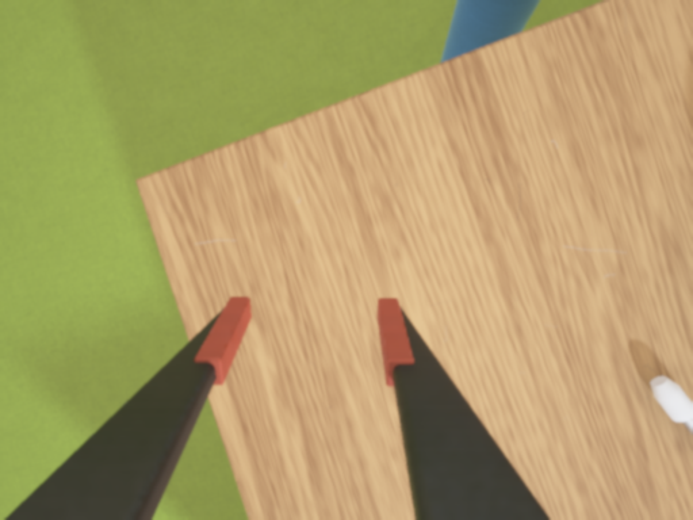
Estimate the camera's range to the plug at (673, 401). Report lengths in m. Roughly is fine. Leave out the unit.
=> 0.22
Estimate the camera's range to point (23, 171). Report lengths in m. Roughly is fine. Leave out the unit.
=> 1.03
Estimate the camera's range to point (159, 8). Report lengths in m. Roughly is fine. Leave out the unit.
=> 0.99
Estimate the camera's range to point (76, 94). Report lengths in m. Roughly is fine. Leave out the unit.
=> 1.01
